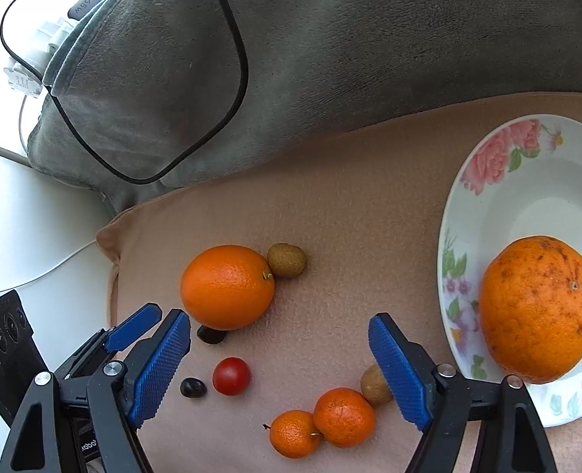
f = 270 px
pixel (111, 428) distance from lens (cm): 4.0
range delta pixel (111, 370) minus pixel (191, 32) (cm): -3.7
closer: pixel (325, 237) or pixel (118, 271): pixel (325, 237)
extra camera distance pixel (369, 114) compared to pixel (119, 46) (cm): 5.6
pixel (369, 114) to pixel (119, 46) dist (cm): 14.9
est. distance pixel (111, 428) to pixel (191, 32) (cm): 15.9
